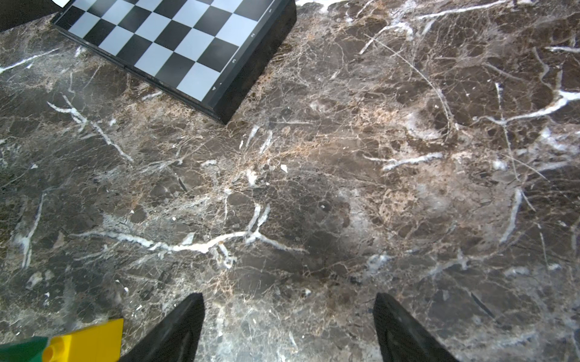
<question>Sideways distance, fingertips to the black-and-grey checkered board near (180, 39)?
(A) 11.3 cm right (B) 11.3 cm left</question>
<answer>B</answer>
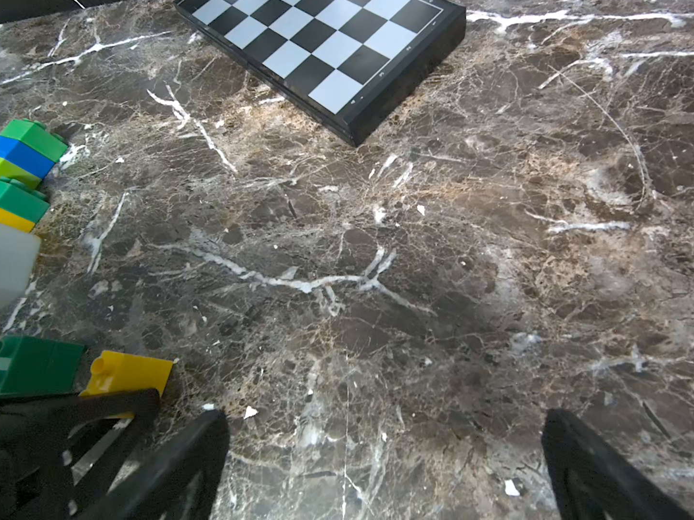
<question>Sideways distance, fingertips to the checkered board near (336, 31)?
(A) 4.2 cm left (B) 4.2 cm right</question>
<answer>A</answer>
